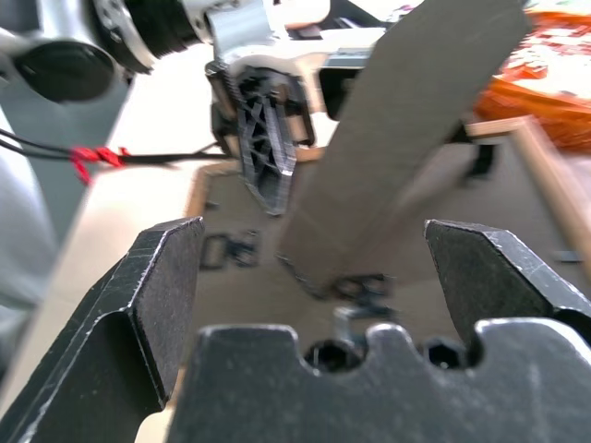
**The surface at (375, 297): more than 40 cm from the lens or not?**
No

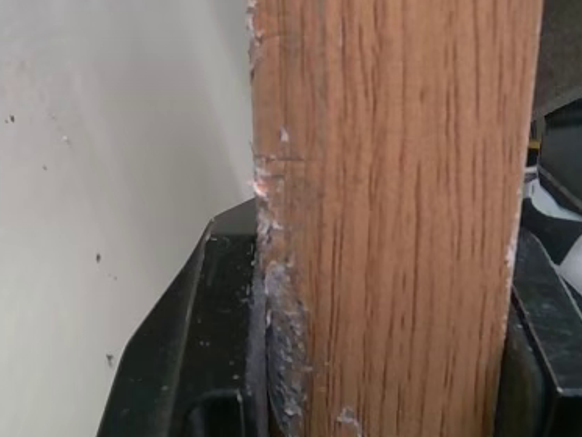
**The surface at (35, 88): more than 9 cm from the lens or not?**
Yes

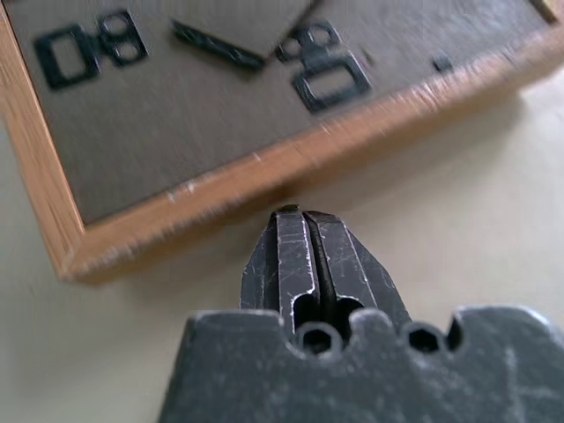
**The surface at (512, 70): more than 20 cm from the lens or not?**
No

